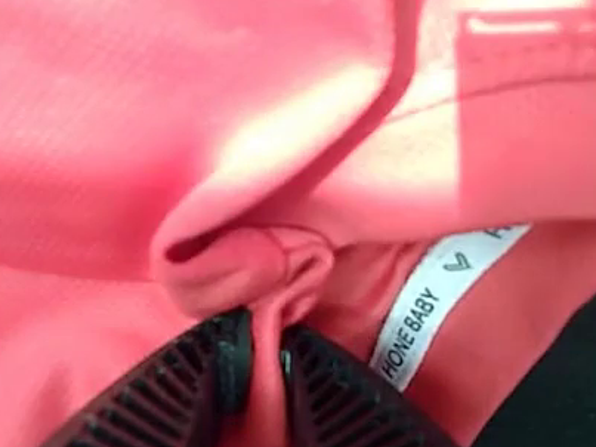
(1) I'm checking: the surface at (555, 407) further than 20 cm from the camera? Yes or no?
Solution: no
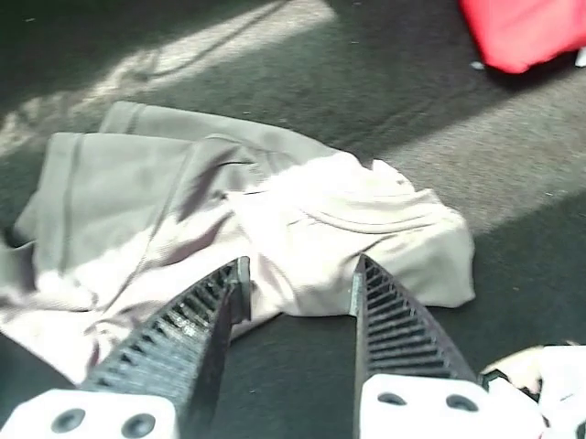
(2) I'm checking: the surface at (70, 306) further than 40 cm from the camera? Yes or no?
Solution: no
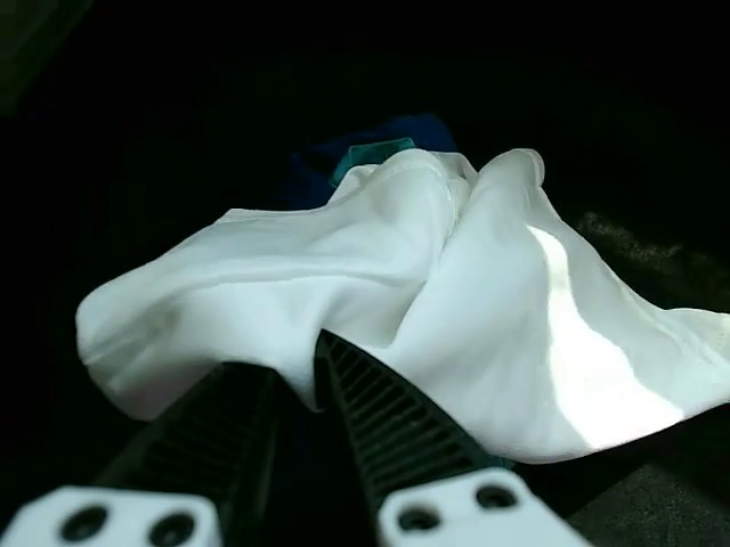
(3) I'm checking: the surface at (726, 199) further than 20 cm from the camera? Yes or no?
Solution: yes
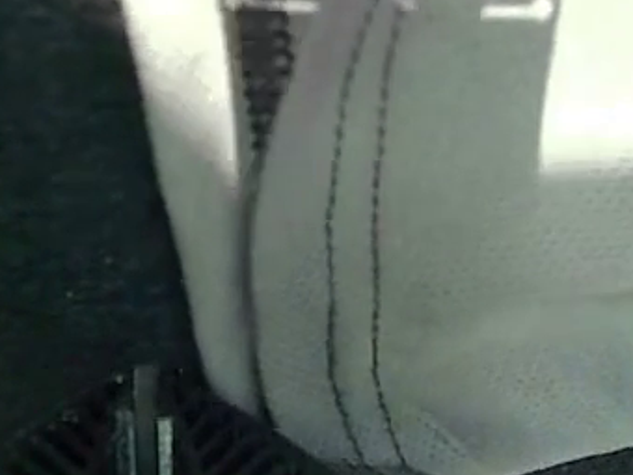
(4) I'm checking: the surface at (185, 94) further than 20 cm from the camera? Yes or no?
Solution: no
